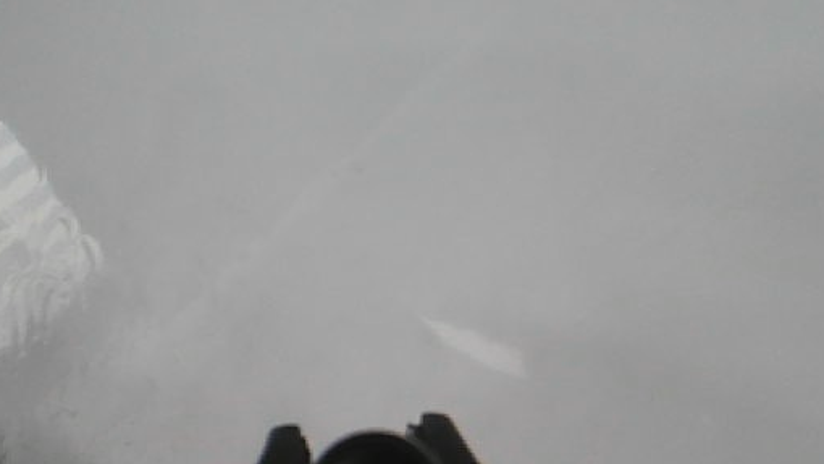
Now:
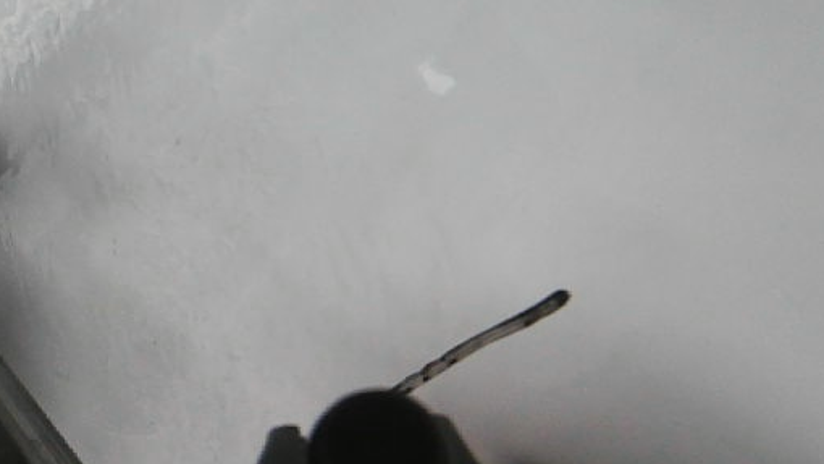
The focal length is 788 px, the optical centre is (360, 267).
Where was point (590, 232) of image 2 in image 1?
out of view
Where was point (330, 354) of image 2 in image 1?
out of view
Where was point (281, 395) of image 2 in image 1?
out of view
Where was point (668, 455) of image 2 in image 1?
out of view
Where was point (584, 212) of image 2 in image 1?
hidden
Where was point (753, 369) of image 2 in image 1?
out of view
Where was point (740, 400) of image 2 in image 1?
out of view
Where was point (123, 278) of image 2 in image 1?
out of view
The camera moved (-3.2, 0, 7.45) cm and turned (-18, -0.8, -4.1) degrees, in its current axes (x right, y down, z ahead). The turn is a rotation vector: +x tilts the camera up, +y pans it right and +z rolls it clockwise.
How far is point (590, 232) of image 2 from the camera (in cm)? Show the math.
Match in image 1: out of view, so can't triangulate
Depth by eye ≈ 15.5 cm
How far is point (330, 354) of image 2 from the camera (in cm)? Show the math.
Match in image 1: out of view, so can't triangulate
Depth by eye ≈ 20.2 cm
